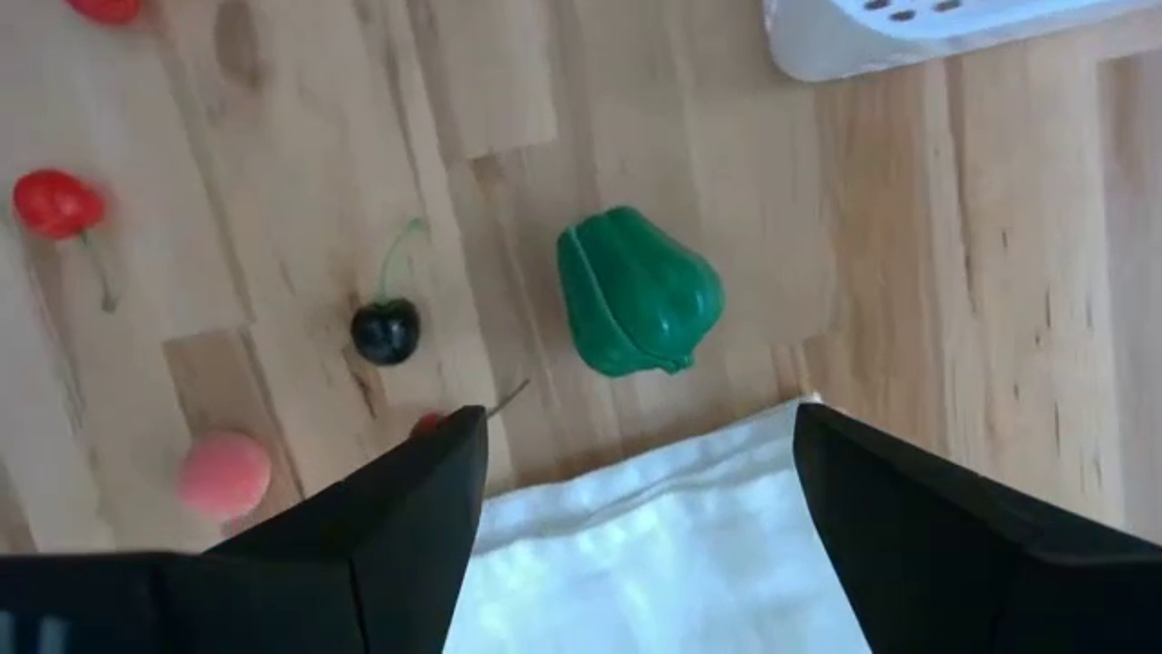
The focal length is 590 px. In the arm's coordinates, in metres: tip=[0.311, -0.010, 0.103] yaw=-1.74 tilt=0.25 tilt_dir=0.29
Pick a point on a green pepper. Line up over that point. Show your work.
Green pepper: at (636, 293)
Spot straight below the gripper: (654, 356)
Error right in the picture ≈ -0.006 m
Error up in the picture ≈ 0.019 m
Picture right, in the arm's axes = (cos(yaw), sin(yaw)) = (cos(-1.74), sin(-1.74)) = (-0.168, -0.986)
Picture up, in the arm's axes = (-sin(yaw), cos(yaw)) = (0.986, -0.168)
Move = error right × picture right + error up × picture up = -0.006 × (-0.168, -0.986) + 0.019 × (0.986, -0.168) = (0.020, 0.003) m
Goal = tip + move = (0.311, -0.010) + (0.020, 0.003) = (0.331, -0.007) m
Length of the move = √(0.020² + 0.003²) = 0.02022 m
Lined up to begin with (within 0.02 m)? 0.02022 ≥ 0.02, so no
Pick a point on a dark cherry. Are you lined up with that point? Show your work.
Dark cherry: at (385, 331)
Spot straight below the gripper: (654, 356)
Error right in the picture ≈ -0.095 m
Error up in the picture ≈ 0.004 m
Picture right, in the arm's axes = (cos(yaw), sin(yaw)) = (cos(-1.74), sin(-1.74)) = (-0.168, -0.986)
Picture up, in the arm's axes = (-sin(yaw), cos(yaw)) = (0.986, -0.168)
Move = error right × picture right + error up × picture up = -0.095 × (-0.168, -0.986) + 0.004 × (0.986, -0.168) = (0.020, 0.093) m
Goal = tip + move = (0.311, -0.010) + (0.020, 0.093) = (0.331, 0.083) m
Length of the move = √(0.020² + 0.093²) = 0.095 m
Lined up (within 0.02 m)? 0.095 ≥ 0.02, so no
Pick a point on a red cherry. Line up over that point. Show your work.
Red cherry: at (55, 204)
Spot straight below the gripper: (654, 356)
Error right in the picture ≈ -0.215 m
Error up in the picture ≈ 0.049 m
Picture right, in the arm's axes = (cos(yaw), sin(yaw)) = (cos(-1.74), sin(-1.74)) = (-0.168, -0.986)
Picture up, in the arm's axes = (-sin(yaw), cos(yaw)) = (0.986, -0.168)
Move = error right × picture right + error up × picture up = -0.215 × (-0.168, -0.986) + 0.049 × (0.986, -0.168) = (0.084, 0.204) m
Goal = tip + move = (0.311, -0.010) + (0.084, 0.204) = (0.395, 0.194) m
Length of the move = √(0.084² + 0.204²) = 0.221 m
Lined up to begin with (within 0.02 m)? 0.221 ≥ 0.02, so no
